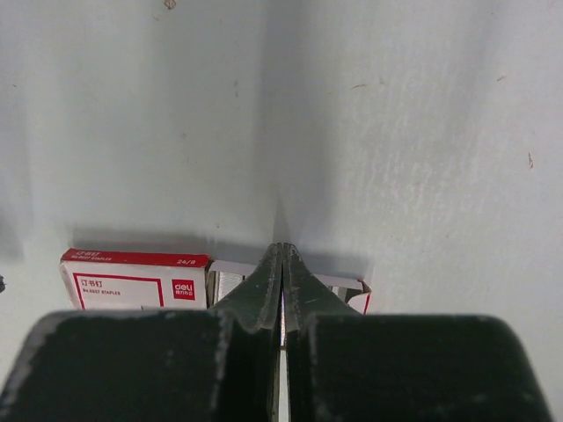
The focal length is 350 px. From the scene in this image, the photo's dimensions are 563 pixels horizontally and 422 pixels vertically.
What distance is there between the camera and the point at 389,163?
127mm

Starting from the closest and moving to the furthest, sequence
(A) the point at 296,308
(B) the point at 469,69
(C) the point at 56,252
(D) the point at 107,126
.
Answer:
(A) the point at 296,308 < (B) the point at 469,69 < (D) the point at 107,126 < (C) the point at 56,252

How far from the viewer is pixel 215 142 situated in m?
0.131

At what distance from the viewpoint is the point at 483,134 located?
0.120m

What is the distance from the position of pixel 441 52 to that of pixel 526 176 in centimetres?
5.5

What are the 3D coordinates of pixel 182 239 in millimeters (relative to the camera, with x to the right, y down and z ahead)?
(-44, 11, 148)

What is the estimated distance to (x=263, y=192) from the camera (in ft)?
0.447

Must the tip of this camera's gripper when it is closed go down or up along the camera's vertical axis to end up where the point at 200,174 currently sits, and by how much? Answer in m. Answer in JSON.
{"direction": "up", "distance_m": 0.032}

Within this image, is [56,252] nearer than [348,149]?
No

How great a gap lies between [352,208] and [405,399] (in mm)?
108

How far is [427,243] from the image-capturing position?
137 millimetres

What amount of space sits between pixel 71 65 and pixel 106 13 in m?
0.024

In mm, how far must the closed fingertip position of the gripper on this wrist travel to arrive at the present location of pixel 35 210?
111

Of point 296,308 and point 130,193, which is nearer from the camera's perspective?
point 296,308

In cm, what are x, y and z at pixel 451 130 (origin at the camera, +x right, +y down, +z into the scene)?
(5.9, -2.9, 12.1)

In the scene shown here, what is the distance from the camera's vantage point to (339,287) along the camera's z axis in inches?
5.58

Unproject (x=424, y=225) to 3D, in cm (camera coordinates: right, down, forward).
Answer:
(5.4, 0.5, 13.4)

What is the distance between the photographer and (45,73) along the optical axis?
12.8 cm

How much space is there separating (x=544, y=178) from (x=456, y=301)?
58 millimetres

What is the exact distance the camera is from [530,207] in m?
0.128

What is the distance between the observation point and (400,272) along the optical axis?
14.3cm

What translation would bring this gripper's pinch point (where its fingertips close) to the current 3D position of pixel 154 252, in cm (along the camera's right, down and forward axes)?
(-5.7, 0.1, 0.2)

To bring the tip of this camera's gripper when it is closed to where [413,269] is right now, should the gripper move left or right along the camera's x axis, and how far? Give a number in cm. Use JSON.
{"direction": "right", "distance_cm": 5.4}

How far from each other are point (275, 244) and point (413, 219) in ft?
0.182

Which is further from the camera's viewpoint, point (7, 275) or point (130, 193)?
point (7, 275)

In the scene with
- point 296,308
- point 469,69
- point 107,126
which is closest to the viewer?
point 296,308

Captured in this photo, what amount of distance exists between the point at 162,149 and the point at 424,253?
0.112 metres
